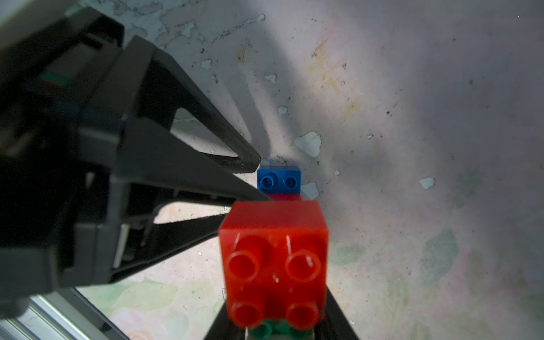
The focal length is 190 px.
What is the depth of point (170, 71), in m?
0.095
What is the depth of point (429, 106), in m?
0.145
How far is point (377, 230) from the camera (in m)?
0.164
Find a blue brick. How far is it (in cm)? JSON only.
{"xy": [278, 180], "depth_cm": 13.7}
